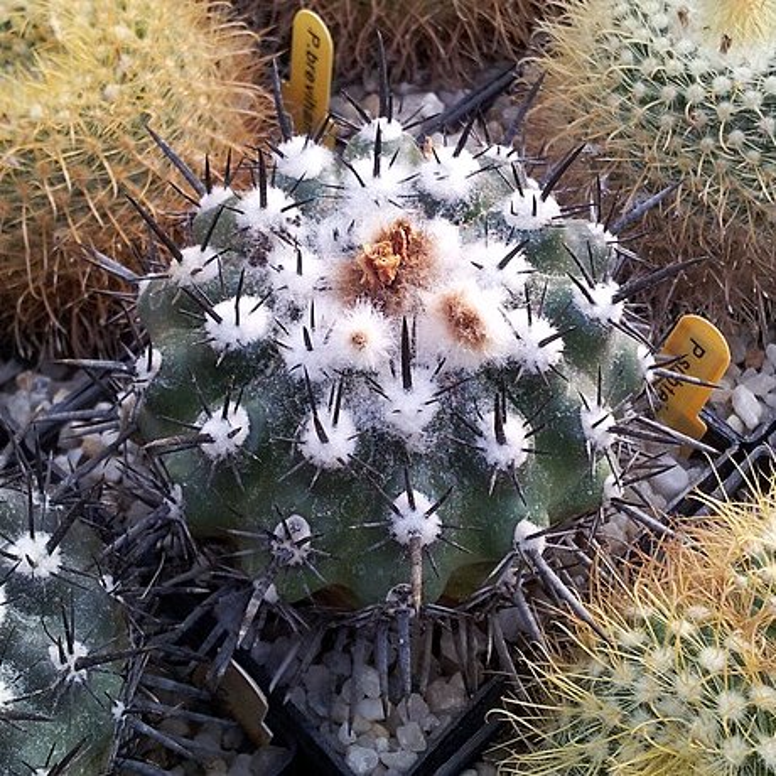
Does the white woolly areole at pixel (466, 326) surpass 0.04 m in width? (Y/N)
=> N.
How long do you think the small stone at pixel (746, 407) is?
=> Roughly 0.013 m.
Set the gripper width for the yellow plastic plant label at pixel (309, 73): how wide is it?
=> Roughly 0.012 m.
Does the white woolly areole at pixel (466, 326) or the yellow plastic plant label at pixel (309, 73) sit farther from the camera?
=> The yellow plastic plant label.
